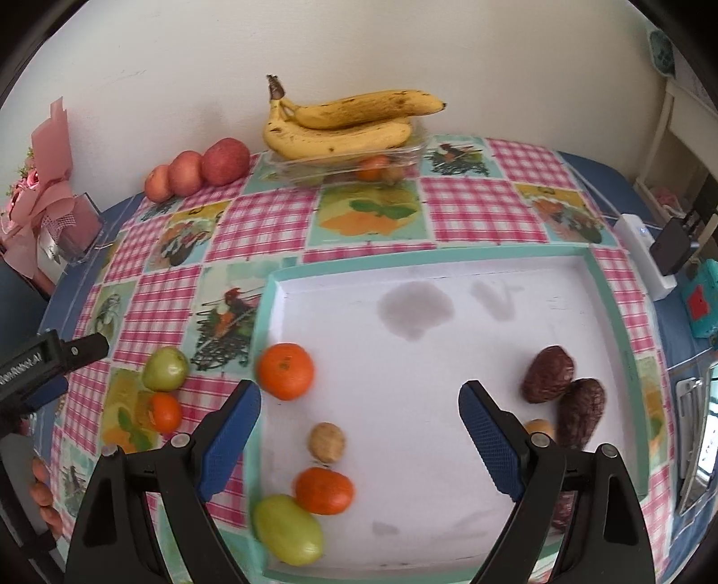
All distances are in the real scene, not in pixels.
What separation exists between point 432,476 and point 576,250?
22.4 cm

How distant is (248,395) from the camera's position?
0.097 meters

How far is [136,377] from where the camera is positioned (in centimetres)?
21.6

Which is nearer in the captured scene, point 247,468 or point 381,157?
point 247,468

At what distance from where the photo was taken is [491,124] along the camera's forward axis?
0.327m

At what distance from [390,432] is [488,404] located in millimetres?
100

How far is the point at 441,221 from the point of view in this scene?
252 millimetres

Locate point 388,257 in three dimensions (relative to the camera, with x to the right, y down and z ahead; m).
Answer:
(0.024, -0.039, 0.207)

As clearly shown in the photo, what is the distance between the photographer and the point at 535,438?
66 mm

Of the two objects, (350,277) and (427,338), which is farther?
(350,277)

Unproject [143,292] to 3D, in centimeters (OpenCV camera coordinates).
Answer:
(-27.3, -2.1, 27.3)

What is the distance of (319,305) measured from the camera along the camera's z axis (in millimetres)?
224

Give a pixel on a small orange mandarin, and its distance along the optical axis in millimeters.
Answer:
[165,412], 171 millimeters

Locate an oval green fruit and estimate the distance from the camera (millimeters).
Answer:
(287, 529), 116 millimeters

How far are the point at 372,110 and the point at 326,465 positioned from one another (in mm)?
344

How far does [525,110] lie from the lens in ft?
0.955

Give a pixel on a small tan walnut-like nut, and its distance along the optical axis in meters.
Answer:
(326, 443), 0.152 meters

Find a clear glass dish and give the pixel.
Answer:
(415,151)

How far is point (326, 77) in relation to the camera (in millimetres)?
294

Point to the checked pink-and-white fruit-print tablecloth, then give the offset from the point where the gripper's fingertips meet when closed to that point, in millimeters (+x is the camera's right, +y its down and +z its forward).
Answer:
(476, 211), offset (122, -137, 124)

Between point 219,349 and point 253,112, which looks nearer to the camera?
point 219,349

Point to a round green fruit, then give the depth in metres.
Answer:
(165,369), 0.186 metres

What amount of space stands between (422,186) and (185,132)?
0.431 meters
